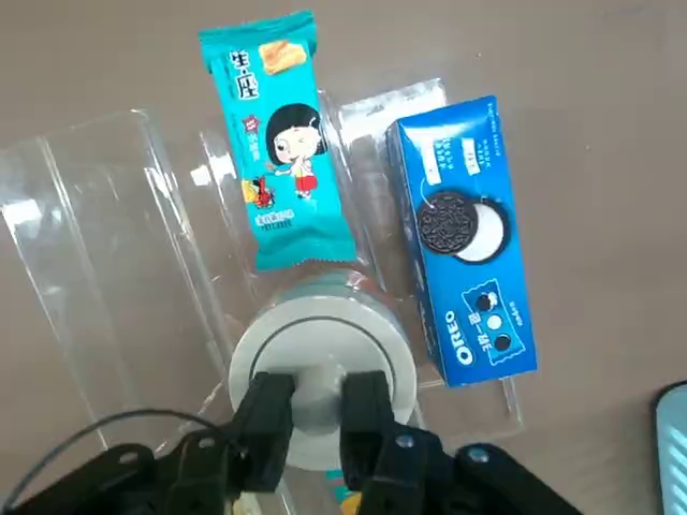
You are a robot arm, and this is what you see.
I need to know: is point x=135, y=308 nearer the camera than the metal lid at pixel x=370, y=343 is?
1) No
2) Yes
1

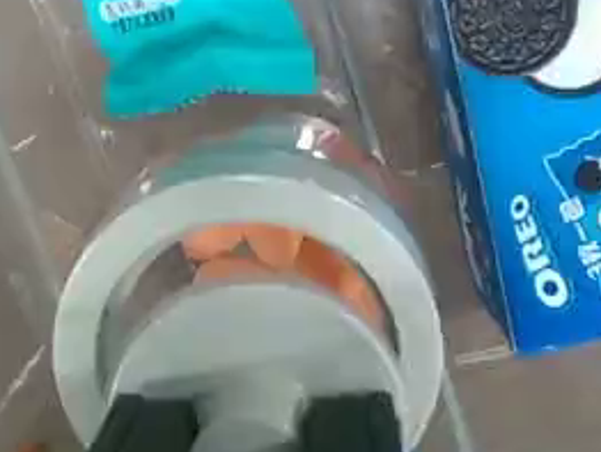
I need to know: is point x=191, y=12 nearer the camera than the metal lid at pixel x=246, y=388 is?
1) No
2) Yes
1

